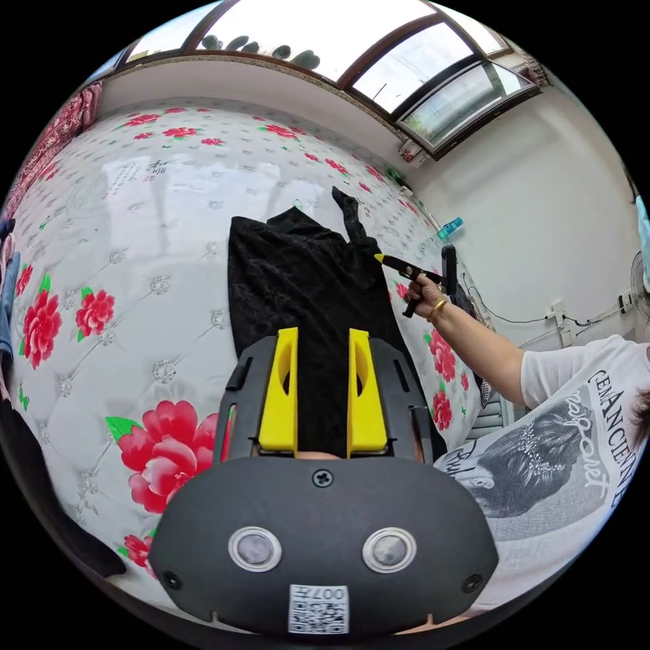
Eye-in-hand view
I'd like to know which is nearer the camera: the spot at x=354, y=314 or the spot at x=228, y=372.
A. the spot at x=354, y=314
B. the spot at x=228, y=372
B
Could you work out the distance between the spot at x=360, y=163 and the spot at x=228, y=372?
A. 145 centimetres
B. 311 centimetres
A
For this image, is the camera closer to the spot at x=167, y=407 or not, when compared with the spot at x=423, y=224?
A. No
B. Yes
B
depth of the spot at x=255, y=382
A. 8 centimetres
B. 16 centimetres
A
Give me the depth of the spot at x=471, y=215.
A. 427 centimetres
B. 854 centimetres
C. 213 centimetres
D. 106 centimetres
D
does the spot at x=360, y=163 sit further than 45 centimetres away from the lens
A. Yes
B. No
A
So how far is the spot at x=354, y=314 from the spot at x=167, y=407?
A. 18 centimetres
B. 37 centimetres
B
